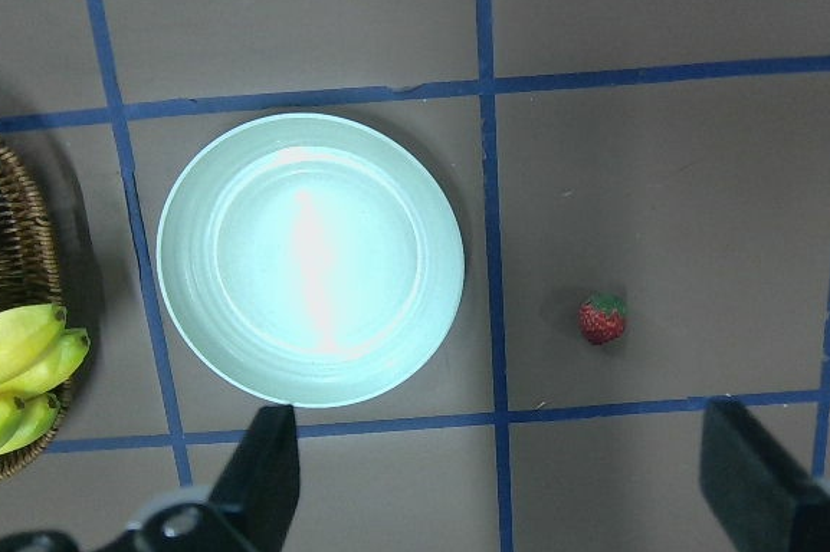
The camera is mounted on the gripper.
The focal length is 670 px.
[request] Would a 12 cm slot accommodate the plate widthwise? True or false?
[reply] False.
[request] please estimate depth for the plate
Answer in centimetres. Leave out the unit.
[reply] 45.2
[request] How wide should I open the fingers to get around the small red strawberry at (x=603, y=312)? Answer in centimetres. Leave out the unit.
[reply] 3.0
[request] depth of the small red strawberry at (x=603, y=312)
Answer in centimetres. Leave out the unit.
[reply] 44.8
